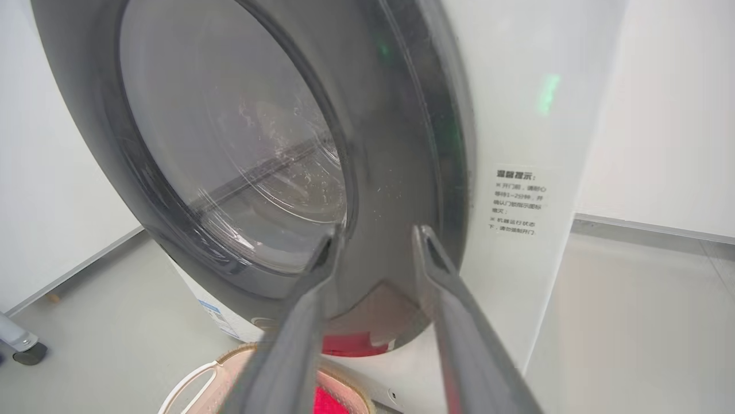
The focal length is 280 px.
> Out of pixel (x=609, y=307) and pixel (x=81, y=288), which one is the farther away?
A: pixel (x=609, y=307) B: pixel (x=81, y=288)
B
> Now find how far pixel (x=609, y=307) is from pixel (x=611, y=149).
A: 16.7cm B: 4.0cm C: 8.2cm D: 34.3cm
D
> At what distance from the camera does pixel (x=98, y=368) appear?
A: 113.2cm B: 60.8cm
B
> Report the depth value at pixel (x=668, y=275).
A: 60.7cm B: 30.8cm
A
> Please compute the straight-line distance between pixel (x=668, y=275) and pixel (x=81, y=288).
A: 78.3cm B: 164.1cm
B
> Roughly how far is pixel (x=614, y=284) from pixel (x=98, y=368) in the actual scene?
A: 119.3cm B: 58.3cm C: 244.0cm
A
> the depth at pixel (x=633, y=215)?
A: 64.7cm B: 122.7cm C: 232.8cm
A
